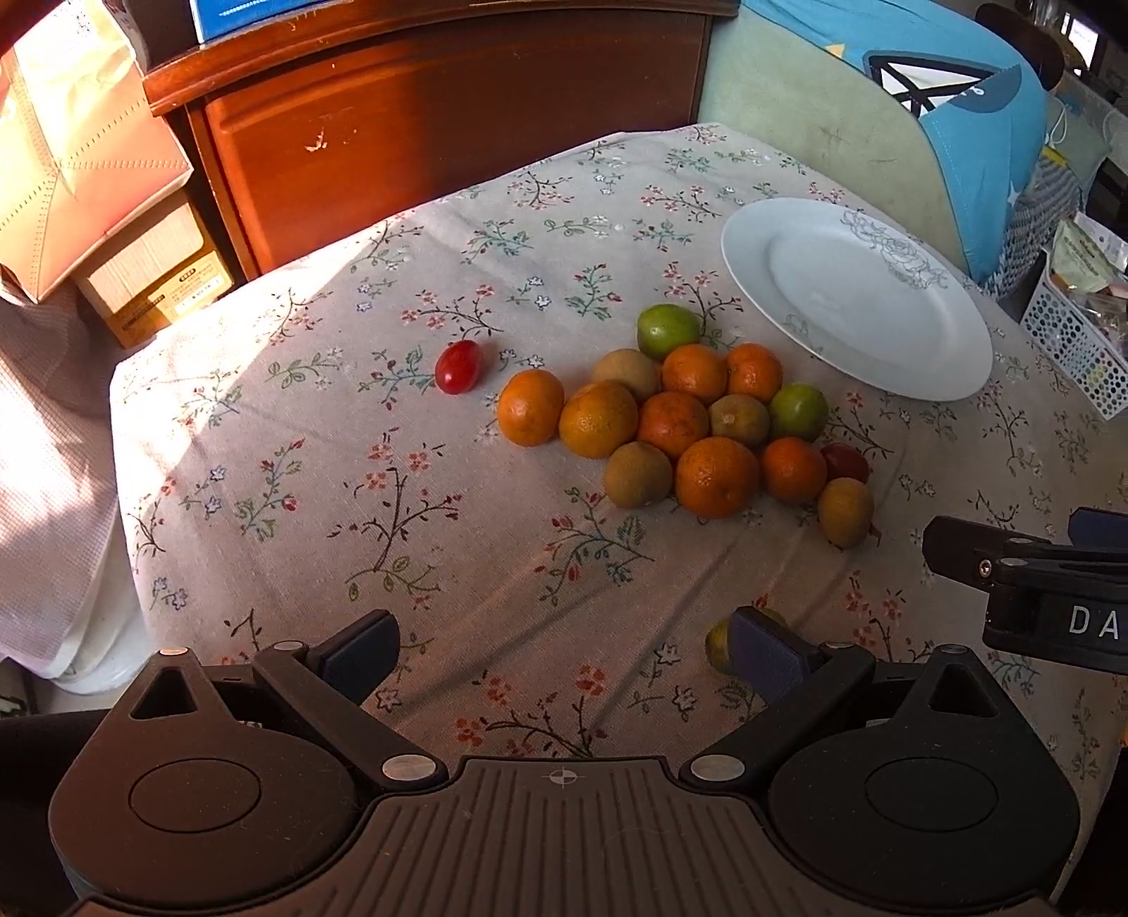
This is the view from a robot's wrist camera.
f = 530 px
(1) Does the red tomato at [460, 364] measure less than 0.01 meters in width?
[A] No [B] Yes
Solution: [A] No
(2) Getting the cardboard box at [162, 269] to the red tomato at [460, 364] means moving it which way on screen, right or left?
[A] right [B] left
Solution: [A] right
